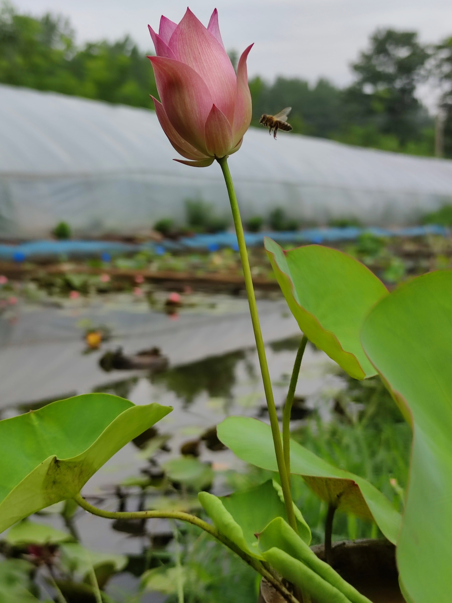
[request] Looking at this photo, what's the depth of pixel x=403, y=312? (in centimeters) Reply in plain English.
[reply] The distance from the camera to pixel x=403, y=312 is 33.3 centimeters.
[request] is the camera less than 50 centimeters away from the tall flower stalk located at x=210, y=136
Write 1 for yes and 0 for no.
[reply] 1
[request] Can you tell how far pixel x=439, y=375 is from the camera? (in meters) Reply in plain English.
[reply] Seen from the camera, pixel x=439, y=375 lies at a depth of 0.332 meters.
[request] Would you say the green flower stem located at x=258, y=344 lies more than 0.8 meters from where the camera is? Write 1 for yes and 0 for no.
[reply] 0
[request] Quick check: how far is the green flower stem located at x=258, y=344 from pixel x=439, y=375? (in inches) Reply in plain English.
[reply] The green flower stem located at x=258, y=344 and pixel x=439, y=375 are 3.2 inches apart.
